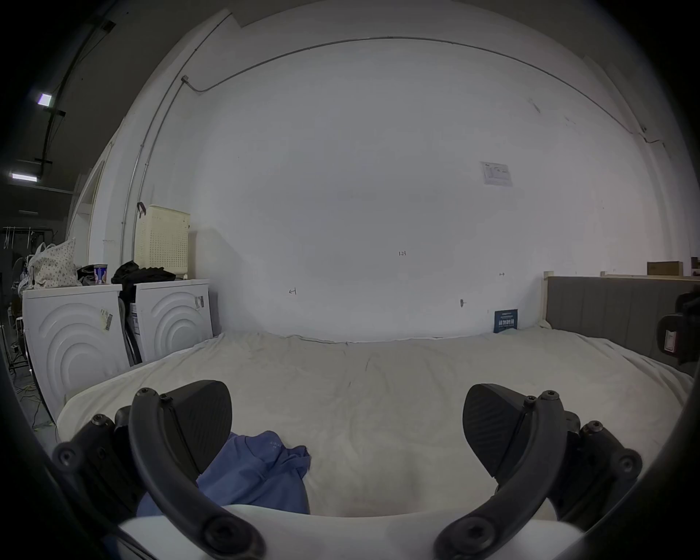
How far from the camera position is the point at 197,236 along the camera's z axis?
53.05 inches

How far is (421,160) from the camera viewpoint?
1.073 metres

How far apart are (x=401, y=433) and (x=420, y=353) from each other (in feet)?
1.682

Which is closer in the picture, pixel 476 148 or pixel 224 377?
pixel 224 377

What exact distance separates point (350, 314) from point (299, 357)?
1.391 feet

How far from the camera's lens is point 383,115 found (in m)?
1.094

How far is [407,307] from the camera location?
1111mm

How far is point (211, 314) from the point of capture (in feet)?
4.384

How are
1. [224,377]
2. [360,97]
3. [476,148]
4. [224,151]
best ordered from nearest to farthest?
1. [224,377]
2. [476,148]
3. [360,97]
4. [224,151]

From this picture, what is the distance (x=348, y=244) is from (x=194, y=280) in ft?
3.230

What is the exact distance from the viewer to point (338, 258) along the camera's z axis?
116.6 cm

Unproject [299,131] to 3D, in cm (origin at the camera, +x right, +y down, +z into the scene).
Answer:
(-35.7, -105.5, 118.6)

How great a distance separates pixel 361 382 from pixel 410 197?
3.231ft

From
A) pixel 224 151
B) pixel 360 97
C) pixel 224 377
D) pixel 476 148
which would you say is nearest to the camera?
pixel 224 377

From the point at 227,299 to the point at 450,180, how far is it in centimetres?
165.4

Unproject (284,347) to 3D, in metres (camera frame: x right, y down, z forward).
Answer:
(-0.310, 0.317, 0.922)

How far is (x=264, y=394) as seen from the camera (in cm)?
51.0

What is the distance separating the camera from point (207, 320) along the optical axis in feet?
3.810

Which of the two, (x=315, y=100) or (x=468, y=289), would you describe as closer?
(x=468, y=289)

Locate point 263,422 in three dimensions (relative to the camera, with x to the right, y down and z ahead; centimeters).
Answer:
(-20.4, 33.2, 38.6)

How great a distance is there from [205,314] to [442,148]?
1856 mm

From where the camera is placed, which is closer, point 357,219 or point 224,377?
point 224,377

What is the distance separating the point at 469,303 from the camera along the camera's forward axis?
3.468ft
